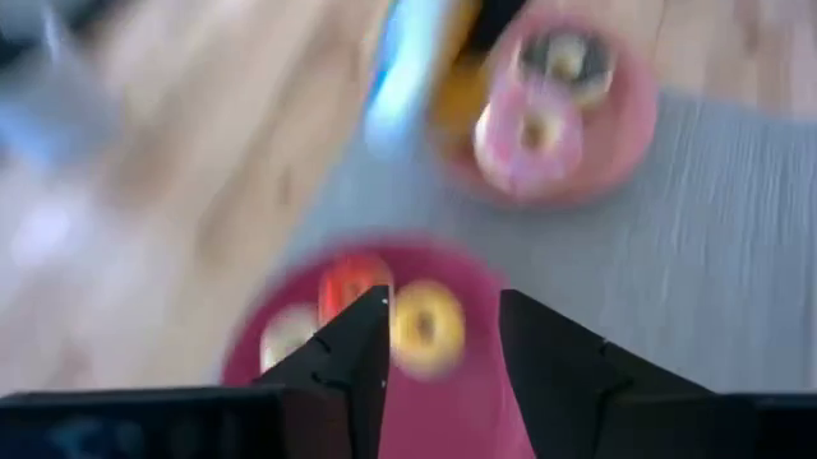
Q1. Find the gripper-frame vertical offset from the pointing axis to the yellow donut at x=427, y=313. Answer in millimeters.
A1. 105 millimeters down

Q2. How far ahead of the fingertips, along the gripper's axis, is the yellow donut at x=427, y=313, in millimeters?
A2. ~172 millimeters

